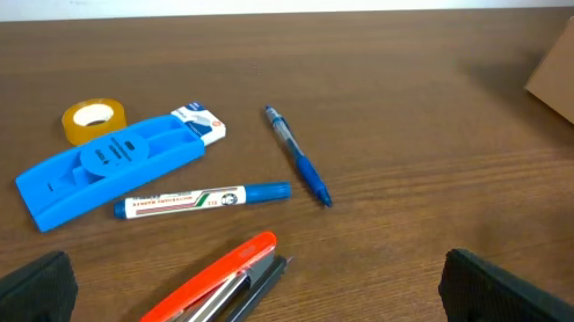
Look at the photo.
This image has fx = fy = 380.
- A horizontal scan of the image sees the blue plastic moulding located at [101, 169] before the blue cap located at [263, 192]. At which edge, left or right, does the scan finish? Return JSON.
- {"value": "right"}
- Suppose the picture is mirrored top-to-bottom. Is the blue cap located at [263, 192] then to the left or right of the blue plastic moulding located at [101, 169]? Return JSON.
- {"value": "right"}
